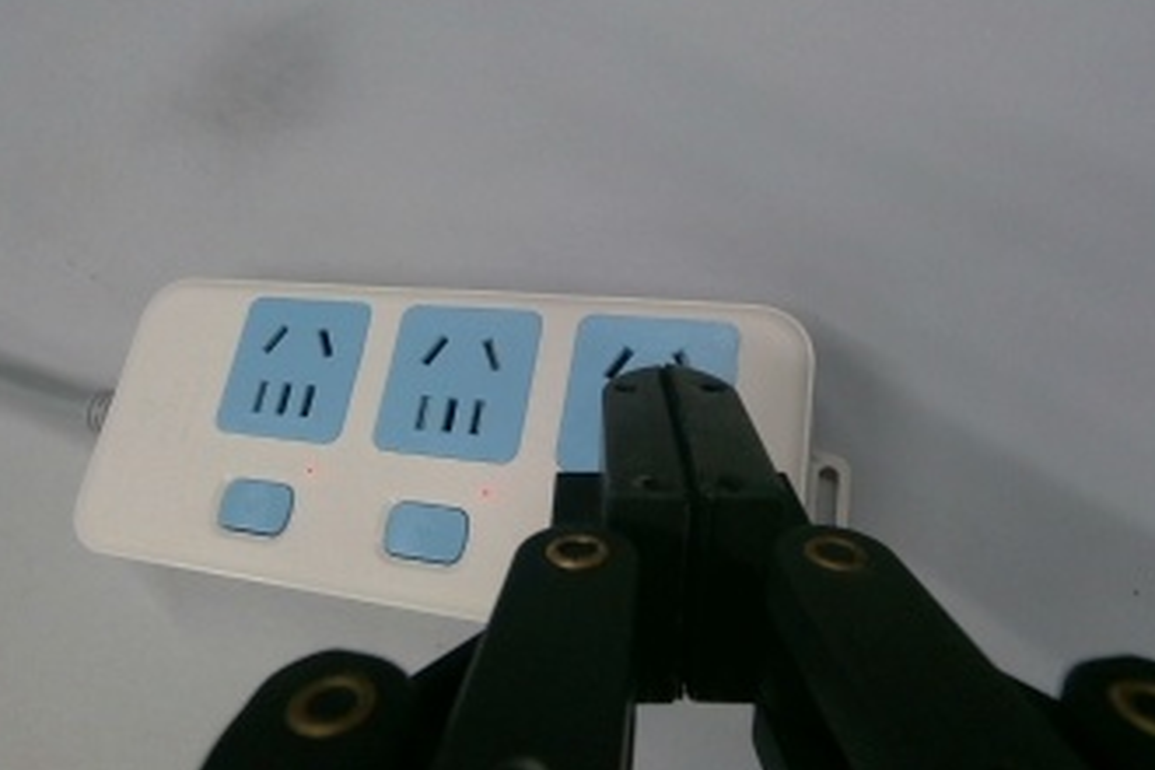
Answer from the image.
The span of the small blue button at (428, 530) from edge to edge is 1.1 cm.
